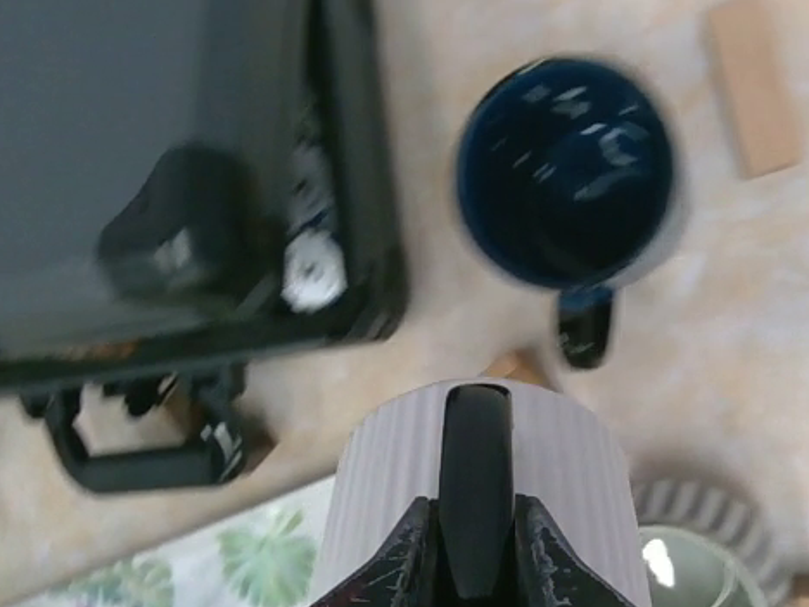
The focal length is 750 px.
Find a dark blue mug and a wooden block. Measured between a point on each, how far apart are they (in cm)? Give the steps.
Dark blue mug: pixel (564, 159), depth ≈ 35.2 cm
Wooden block: pixel (742, 35), depth ≈ 32.3 cm
Offset in the image plane ≈ 8.8 cm
Depth offset = 35.2 - 32.3 = 2.9 cm
Straight-line distance = sqrt(offset in the image plane^2 + depth offset^2) = sqrt(8.8^2 + 2.9^2) = 9.3 cm
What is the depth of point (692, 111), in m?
0.35
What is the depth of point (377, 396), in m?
0.42
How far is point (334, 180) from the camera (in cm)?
35.2
